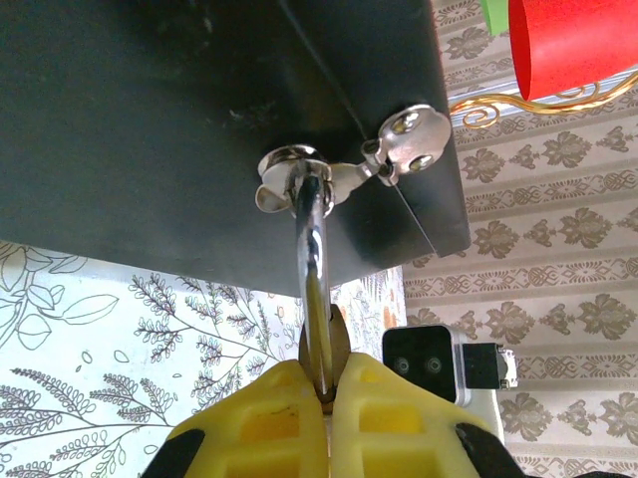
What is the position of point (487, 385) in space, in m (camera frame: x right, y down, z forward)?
(0.083, 0.074, 0.194)

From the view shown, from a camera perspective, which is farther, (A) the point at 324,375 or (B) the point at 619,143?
(B) the point at 619,143

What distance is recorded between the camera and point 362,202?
0.103m

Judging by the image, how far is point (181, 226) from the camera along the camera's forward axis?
9.7 centimetres

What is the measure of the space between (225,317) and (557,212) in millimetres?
633

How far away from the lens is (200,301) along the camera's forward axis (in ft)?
0.586

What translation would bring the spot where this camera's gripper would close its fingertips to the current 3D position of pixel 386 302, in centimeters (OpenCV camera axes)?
(8.3, 4.9, 42.6)

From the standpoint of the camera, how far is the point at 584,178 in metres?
0.638

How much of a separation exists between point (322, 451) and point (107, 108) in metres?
0.061

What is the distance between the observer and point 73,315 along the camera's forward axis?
121mm

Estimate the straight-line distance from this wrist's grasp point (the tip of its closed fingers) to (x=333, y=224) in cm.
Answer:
4.4

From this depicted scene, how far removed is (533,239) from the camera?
64.6 centimetres

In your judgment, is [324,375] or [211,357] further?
[211,357]

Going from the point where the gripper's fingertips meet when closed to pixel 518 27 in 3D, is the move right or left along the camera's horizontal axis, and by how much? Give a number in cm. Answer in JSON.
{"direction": "right", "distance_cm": 13.3}

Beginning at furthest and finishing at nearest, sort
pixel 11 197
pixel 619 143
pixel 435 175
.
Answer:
1. pixel 619 143
2. pixel 435 175
3. pixel 11 197

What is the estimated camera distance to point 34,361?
0.358 ft

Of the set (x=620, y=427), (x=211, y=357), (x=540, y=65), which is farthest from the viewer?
(x=620, y=427)

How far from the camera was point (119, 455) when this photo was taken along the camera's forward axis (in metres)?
0.129

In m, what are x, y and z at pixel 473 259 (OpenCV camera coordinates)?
(0.262, 0.034, 0.674)

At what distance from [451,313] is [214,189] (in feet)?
2.119

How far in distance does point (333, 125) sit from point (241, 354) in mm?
163

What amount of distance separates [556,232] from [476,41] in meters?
0.333

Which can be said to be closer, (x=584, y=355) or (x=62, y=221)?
(x=62, y=221)

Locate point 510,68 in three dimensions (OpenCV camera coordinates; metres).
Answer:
(0.318, -0.289, 0.649)

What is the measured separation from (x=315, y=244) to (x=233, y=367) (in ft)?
0.481

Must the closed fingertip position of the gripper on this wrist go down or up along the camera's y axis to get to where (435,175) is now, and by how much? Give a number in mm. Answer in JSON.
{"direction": "up", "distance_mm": 50}

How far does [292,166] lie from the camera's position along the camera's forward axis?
0.238 ft
